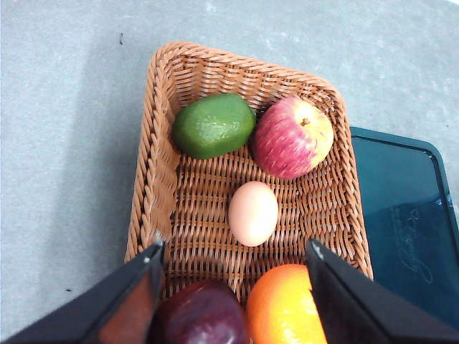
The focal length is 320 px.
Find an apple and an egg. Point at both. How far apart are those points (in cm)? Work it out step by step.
Apple: at (292, 141), depth ~ 28.0 cm
Egg: at (252, 211), depth ~ 27.7 cm
Difference in the image plane ~ 6.9 cm
Depth difference = 28.0 - 27.7 = 0.3 cm
Total distance = sqrt(difference in the image plane**2 + depth difference**2) = sqrt(6.9**2 + 0.3**2) = 6.9 cm
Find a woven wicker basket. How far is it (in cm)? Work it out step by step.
Position in the image: (182, 193)
Edges: (244, 302), (272, 63)
Span in the image = sqrt((272 - 244)**2 + (302 - 63)**2) = 241 px
Actual span ~ 22.6 cm
Depth = focal length * actual span / span in the image = 320 * 22.6 / 241 = 30.0 cm
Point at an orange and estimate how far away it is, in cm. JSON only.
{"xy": [282, 315], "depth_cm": 23.4}
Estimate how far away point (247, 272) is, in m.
0.294
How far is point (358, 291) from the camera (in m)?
0.087
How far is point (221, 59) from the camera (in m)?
0.303
